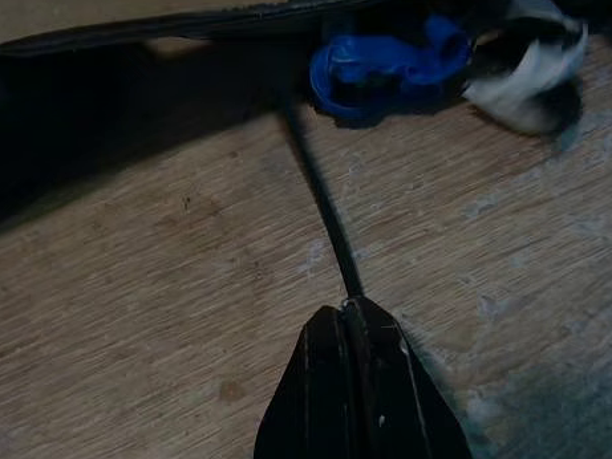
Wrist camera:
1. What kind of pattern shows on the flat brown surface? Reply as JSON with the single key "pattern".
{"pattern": "wood grain"}
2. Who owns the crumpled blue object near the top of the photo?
The photo doesn't show who owns it, so I can't tell.
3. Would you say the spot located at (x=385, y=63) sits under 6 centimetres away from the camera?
nope
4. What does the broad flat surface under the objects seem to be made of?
It seems to be made of wood or a wood-look material.
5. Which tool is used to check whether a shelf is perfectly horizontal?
A spirit level
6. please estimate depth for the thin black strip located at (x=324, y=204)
roughly 13.6 centimetres
